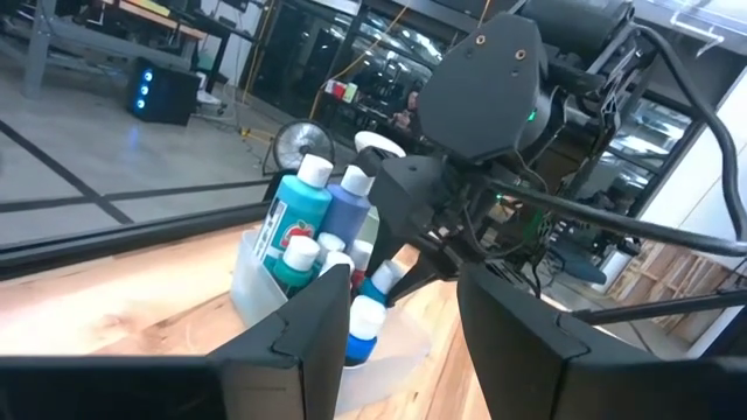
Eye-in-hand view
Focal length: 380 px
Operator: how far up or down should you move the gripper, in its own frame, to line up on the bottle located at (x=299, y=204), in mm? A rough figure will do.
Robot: 51 down
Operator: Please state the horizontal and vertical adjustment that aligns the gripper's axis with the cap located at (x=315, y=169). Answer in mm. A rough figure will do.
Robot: 65 to the left / 23 down
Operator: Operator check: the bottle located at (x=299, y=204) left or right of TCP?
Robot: left
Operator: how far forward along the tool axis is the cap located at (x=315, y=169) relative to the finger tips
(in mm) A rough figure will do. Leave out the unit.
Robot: 236
